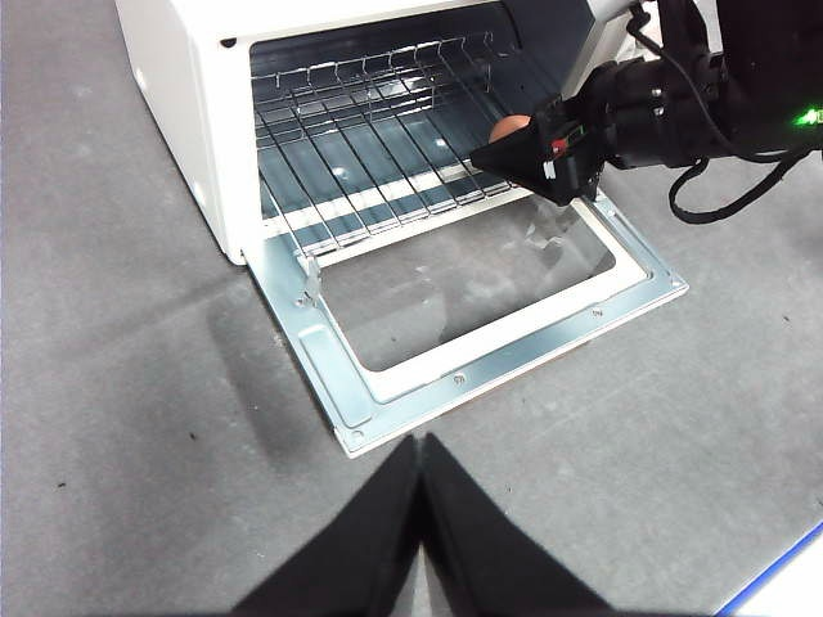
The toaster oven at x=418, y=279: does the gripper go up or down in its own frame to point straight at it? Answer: down
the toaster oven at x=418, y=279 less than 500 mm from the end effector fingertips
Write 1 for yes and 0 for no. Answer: 1
